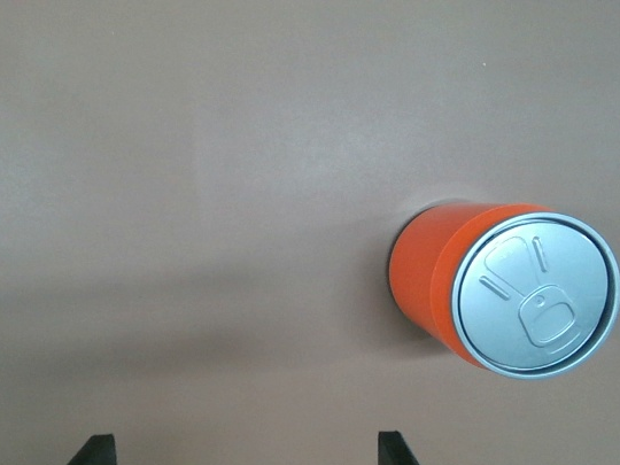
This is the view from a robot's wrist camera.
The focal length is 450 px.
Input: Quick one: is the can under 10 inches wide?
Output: yes
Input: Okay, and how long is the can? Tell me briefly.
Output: 9.8 inches or so.
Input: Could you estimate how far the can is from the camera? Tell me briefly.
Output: Close to 16.6 inches.
